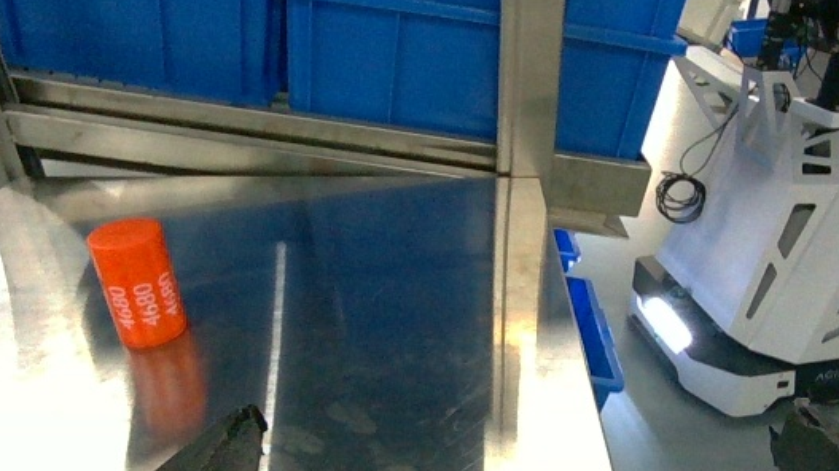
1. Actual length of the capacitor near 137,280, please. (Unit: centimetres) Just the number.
9.4
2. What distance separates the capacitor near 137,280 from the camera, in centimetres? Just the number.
43.3
